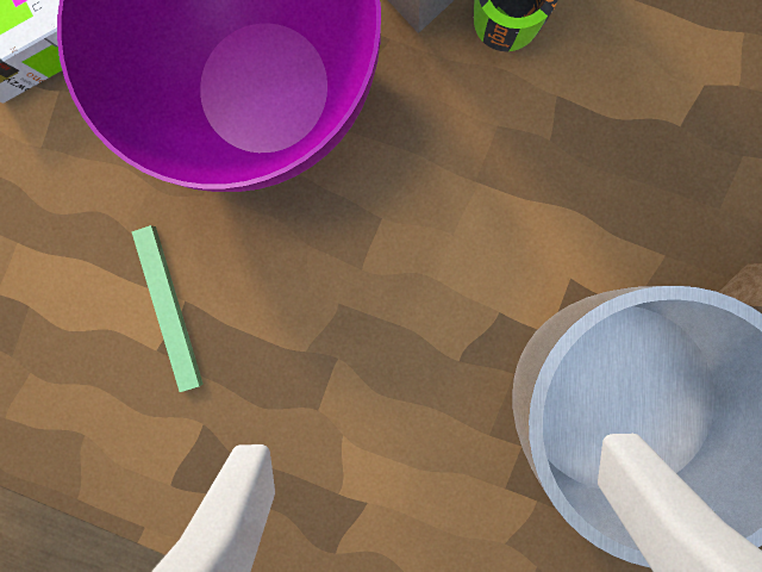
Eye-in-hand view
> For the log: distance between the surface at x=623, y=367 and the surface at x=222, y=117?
210 millimeters
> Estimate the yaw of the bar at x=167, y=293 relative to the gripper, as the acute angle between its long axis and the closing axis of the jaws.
75°
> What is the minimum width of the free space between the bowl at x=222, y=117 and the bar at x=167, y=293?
38 millimeters
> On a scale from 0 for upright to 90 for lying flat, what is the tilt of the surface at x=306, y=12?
41°
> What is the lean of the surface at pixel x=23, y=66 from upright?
0°
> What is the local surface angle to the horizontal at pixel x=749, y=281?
90°
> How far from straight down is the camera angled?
3°
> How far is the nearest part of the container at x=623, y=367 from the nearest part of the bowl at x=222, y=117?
104 millimeters
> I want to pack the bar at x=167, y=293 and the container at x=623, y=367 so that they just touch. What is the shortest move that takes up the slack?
138 millimeters
